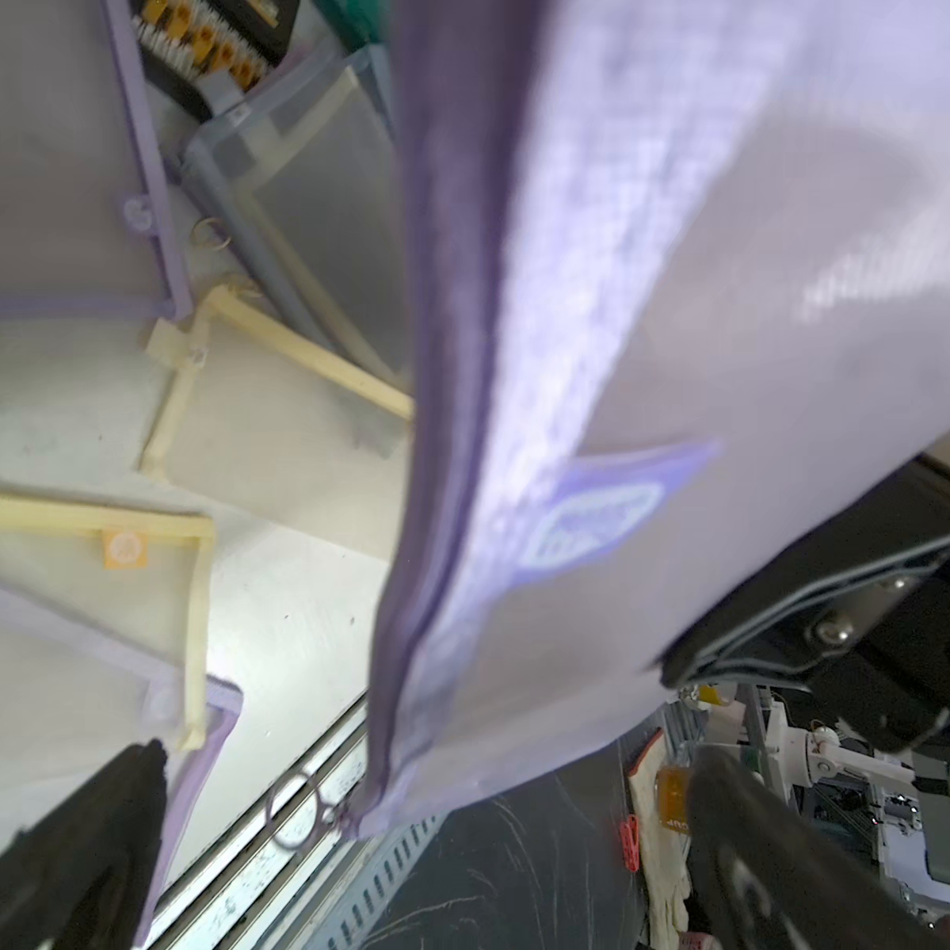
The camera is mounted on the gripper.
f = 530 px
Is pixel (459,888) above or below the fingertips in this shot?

Below

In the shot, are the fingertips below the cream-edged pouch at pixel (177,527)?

Yes

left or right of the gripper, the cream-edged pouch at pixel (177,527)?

Left

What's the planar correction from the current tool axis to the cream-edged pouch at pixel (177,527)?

141 millimeters to the left, 74 millimeters down

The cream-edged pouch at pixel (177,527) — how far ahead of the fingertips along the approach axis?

194 millimeters

